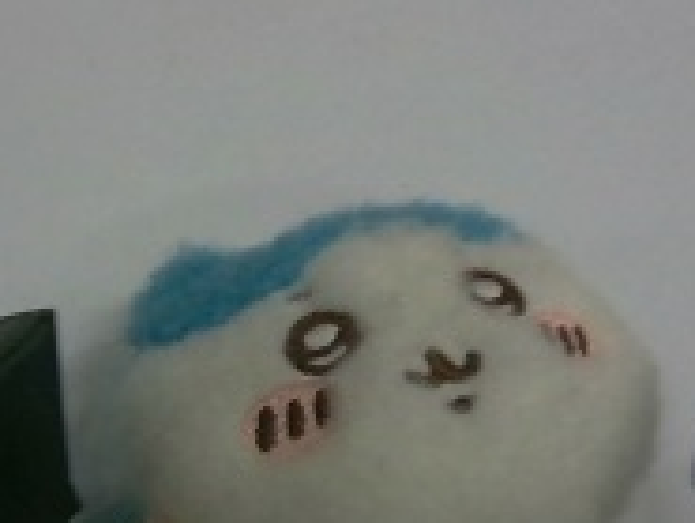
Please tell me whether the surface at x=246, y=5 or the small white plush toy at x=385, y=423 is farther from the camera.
The surface at x=246, y=5.

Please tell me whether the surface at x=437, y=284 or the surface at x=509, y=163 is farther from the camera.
The surface at x=509, y=163.

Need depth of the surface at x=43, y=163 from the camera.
13.8 cm.

